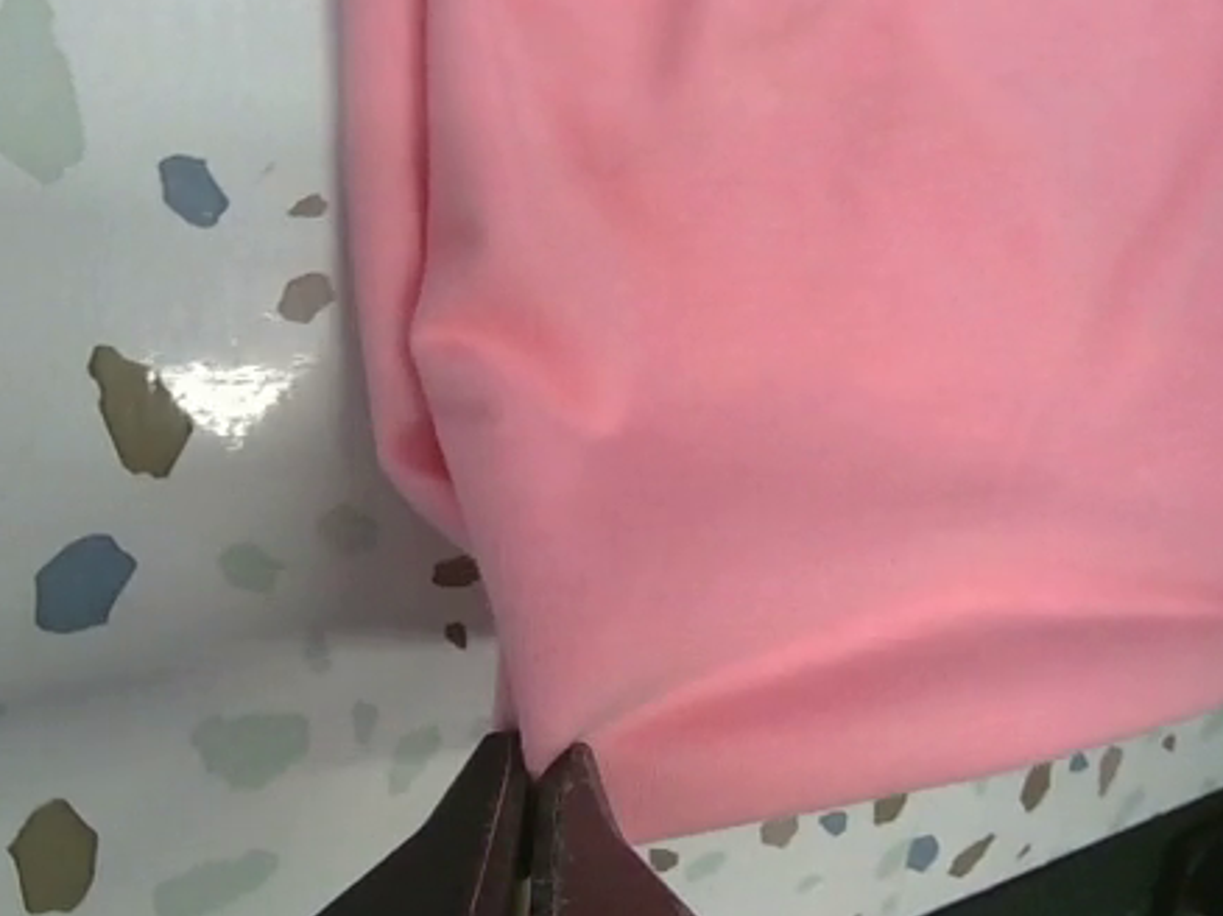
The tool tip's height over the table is 47 mm.
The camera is 156 mm above the table.
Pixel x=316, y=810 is 0 mm above the table.
